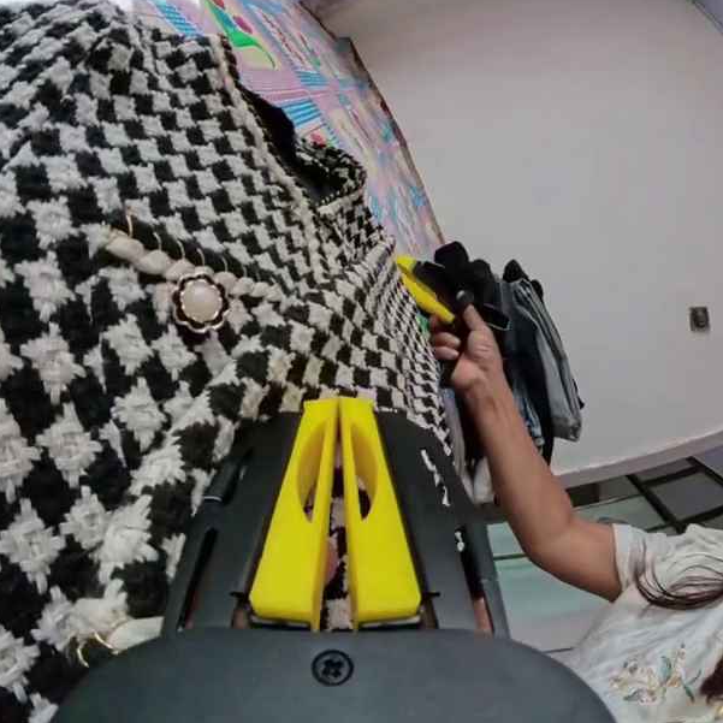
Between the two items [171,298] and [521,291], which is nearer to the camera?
[171,298]

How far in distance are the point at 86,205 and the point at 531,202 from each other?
4.388ft

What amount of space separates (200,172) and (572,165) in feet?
4.490

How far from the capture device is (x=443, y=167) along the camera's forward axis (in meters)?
1.204

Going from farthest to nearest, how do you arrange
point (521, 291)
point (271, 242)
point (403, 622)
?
point (521, 291) → point (271, 242) → point (403, 622)

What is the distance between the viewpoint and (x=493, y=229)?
1.161 m

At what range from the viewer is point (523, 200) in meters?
1.104

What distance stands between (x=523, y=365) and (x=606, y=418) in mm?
707

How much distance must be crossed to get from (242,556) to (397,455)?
0.169 feet

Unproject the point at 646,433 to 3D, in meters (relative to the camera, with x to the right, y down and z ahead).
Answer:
(1.044, 0.220, 0.962)

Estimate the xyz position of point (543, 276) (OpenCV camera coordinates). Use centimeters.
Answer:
(64.4, -31.8, 110.4)

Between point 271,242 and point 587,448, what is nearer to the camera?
point 271,242

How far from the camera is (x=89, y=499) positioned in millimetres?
71

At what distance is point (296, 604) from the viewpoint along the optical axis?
55 millimetres

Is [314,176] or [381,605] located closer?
[381,605]

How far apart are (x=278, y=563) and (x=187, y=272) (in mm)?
120

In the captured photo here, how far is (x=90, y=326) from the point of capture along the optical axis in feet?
0.292

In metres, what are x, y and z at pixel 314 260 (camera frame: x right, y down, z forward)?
(-0.032, -0.071, 0.231)

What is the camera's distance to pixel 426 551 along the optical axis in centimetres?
6.8

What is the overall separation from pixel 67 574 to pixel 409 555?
8.9 centimetres

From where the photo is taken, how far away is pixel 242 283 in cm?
15.8

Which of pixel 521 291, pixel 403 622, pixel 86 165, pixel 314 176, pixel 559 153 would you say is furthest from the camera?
pixel 559 153

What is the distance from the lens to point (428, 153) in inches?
47.95
